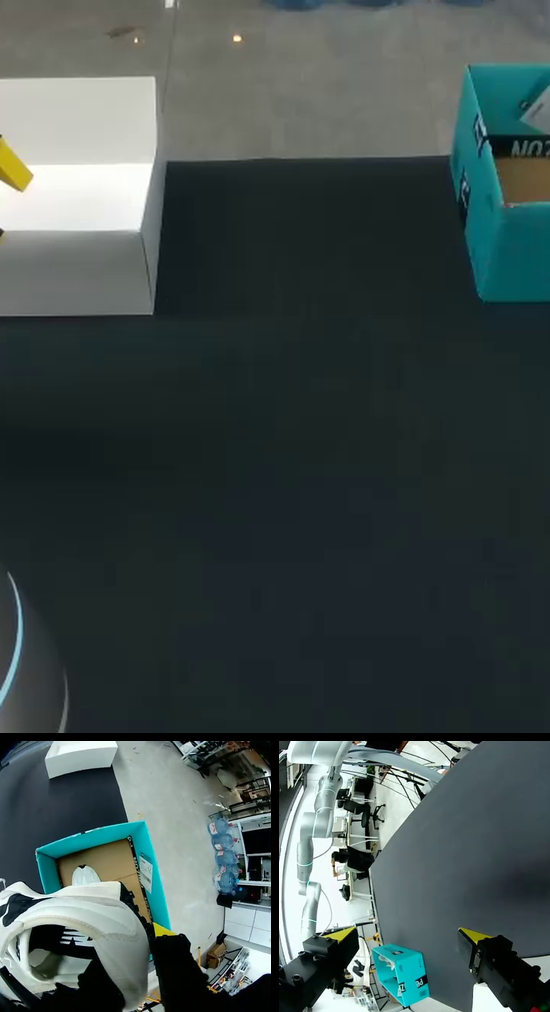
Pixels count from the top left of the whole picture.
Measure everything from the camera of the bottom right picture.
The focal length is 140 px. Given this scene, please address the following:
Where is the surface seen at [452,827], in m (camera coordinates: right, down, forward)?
(0.135, -0.170, 0.449)

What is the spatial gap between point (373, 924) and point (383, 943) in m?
2.441

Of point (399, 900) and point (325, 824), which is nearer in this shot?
point (325, 824)

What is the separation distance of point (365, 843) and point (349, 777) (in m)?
2.910

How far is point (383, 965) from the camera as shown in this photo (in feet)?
2.760

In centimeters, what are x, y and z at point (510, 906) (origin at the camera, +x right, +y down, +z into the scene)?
(25.2, 7.6, 29.2)

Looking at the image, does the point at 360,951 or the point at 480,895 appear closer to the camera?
the point at 480,895

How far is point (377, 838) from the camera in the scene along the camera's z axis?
3312 mm

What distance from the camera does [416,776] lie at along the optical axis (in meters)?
1.341

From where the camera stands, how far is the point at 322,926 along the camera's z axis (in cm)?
257.3

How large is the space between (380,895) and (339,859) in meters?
1.584

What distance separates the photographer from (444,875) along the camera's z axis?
0.496 metres

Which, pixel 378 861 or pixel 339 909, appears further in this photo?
pixel 339 909

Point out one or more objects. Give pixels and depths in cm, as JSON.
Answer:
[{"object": "shoebox", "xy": [399, 974], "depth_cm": 51.7}]

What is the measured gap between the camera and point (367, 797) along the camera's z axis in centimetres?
428.6

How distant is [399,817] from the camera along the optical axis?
93.37 inches

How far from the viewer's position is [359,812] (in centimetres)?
274.8

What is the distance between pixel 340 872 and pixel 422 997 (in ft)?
7.826
